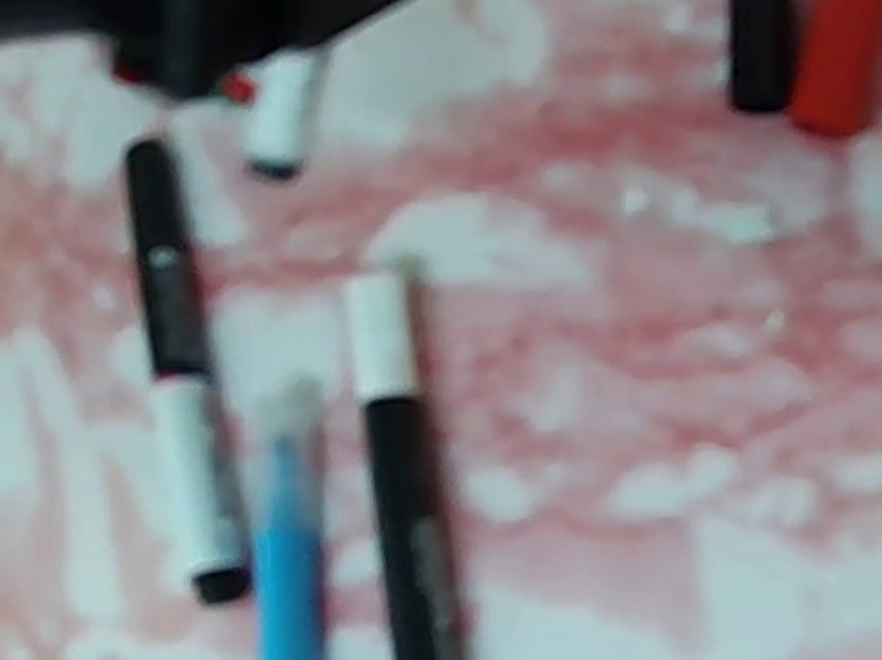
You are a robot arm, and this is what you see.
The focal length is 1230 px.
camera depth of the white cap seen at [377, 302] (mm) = 299
